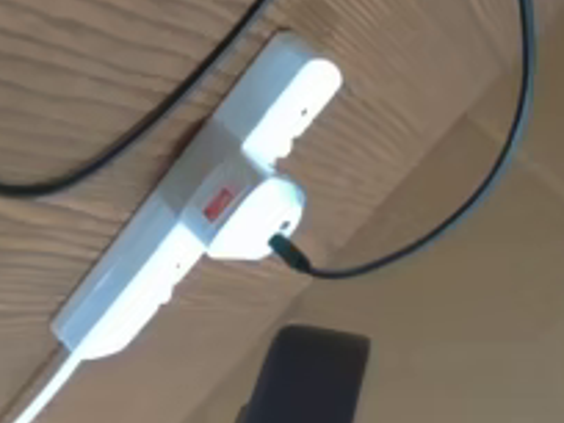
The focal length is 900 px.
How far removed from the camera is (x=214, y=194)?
440mm

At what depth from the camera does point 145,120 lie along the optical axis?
0.41 m

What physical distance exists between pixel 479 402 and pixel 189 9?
52.5cm

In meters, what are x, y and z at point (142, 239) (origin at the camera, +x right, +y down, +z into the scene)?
(-0.073, 0.015, 0.463)

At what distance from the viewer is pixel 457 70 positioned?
28.12 inches

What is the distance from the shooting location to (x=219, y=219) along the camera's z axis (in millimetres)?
437

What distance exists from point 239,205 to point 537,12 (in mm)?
420

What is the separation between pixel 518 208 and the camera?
0.80 metres

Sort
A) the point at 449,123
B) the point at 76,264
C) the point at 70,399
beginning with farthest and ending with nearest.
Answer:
the point at 449,123, the point at 70,399, the point at 76,264

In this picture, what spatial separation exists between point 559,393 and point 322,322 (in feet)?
0.70

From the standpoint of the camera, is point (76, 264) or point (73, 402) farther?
point (73, 402)

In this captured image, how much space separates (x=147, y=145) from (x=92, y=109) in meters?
0.06

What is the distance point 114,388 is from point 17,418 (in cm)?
11.6

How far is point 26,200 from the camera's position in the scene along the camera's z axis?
0.38m

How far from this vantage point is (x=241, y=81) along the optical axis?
0.45 m

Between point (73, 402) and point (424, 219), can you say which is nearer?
point (73, 402)

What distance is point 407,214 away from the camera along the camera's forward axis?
0.82 m

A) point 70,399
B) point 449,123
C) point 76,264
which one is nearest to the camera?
point 76,264

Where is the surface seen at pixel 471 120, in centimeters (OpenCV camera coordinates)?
(15.9, -7.6, 81.5)

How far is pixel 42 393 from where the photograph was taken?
52.1 cm

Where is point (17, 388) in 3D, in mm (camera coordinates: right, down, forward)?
(-158, 105, 514)

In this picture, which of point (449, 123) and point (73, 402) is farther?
point (449, 123)

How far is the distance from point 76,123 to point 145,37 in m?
0.04
